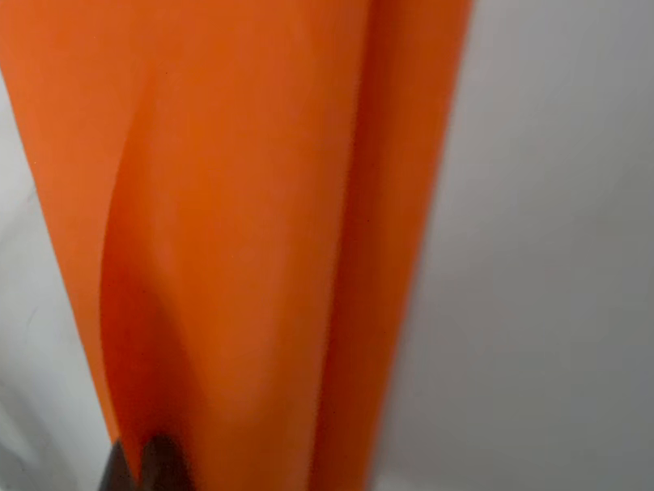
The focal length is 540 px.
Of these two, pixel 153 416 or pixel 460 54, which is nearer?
pixel 460 54

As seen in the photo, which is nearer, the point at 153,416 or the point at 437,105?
the point at 437,105

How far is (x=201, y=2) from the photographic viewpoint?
2.36 inches

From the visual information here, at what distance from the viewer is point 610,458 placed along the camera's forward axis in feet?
0.212

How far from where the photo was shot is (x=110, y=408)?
10.3 cm

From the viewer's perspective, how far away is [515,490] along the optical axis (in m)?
0.071

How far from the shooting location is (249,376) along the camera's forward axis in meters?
0.073

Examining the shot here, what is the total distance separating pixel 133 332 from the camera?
0.086 m

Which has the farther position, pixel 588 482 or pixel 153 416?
pixel 153 416

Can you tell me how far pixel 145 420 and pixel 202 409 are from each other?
0.016 m

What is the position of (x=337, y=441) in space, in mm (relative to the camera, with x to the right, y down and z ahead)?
(0, 23, 79)

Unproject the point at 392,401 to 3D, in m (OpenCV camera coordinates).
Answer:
(0.006, 0.017, 0.074)

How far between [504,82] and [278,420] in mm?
46

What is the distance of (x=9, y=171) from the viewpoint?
0.307 ft

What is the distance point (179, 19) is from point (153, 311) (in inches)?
1.63

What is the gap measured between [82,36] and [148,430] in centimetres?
6.0

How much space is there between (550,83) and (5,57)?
0.257ft

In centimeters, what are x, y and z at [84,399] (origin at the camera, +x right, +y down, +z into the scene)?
(-5.0, 3.1, 11.0)

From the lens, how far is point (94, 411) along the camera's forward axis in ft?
0.359

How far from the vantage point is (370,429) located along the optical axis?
0.076m
